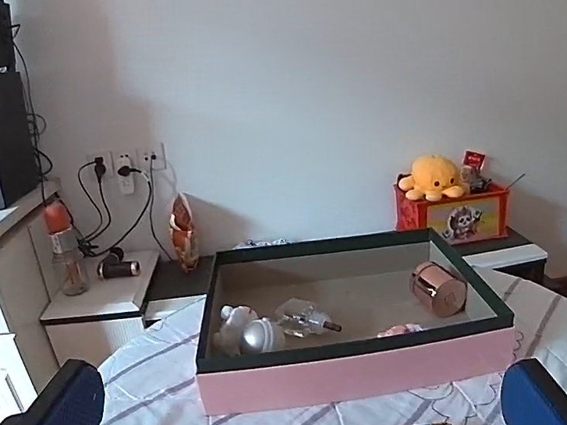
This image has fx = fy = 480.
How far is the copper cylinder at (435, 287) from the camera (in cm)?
53.4
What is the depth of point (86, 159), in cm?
142.9
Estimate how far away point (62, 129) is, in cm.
138.7
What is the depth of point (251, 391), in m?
0.39
